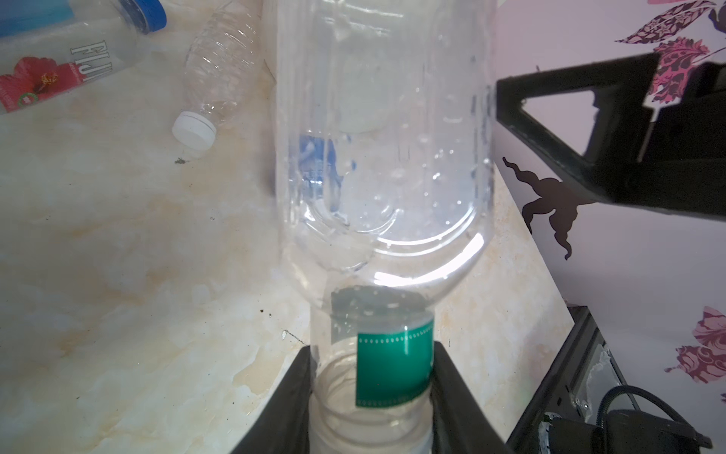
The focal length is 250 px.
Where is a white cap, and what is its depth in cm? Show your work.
Location: (193, 129)
Edge pixels: (187, 146), (201, 115)
Size in the image = √((201 − 187)² + (146 − 115)²) = 34 px
Actual size ≈ 3.1 cm
Depth = focal length × actual size / size in the image = 250 × 3.1 / 34 = 22.8 cm
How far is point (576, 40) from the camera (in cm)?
48.1
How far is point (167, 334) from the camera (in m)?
0.19
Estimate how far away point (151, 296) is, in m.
0.20
